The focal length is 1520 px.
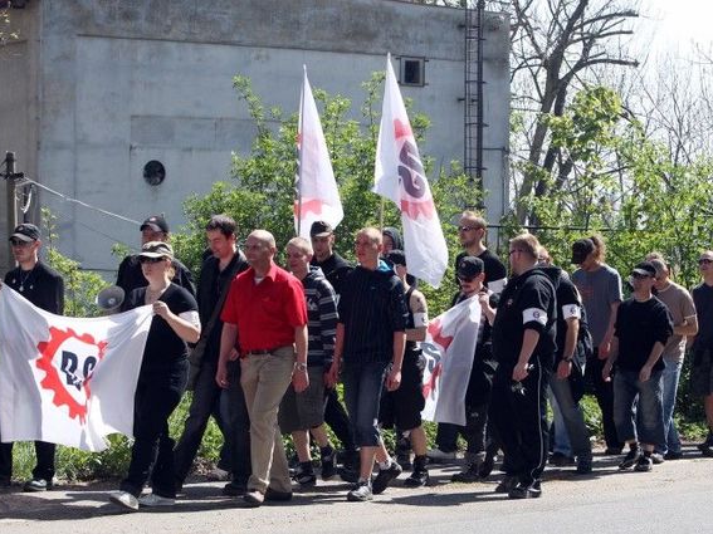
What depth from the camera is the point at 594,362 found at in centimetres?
1405

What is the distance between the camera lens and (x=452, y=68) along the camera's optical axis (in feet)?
122

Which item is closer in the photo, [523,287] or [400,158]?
[523,287]

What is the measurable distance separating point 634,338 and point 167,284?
464cm

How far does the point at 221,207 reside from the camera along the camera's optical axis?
20967mm

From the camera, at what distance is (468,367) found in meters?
12.9

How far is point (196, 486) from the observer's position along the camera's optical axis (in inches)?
473

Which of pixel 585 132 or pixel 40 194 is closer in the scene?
pixel 585 132

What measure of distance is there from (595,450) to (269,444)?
5264 millimetres

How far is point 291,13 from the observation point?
114ft

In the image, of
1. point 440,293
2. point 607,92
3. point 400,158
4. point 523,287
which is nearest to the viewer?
point 523,287

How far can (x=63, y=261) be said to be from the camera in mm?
17582

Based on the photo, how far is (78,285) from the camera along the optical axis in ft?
57.3

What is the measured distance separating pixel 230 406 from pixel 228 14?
77.6ft

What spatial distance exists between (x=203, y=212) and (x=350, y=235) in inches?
86.8

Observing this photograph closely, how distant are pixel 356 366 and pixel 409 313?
933 mm

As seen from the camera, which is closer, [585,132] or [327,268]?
[327,268]

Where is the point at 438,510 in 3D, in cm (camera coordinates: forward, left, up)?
(1088, -59, -175)

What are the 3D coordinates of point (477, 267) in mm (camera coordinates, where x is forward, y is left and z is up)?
(12409, -987, 0)

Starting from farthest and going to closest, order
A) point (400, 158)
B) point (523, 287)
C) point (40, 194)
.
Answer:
point (40, 194)
point (400, 158)
point (523, 287)

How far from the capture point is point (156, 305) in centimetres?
1051

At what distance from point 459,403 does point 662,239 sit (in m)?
5.84

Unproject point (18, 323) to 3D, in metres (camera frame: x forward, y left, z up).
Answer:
(11.30, 2.51, -0.42)
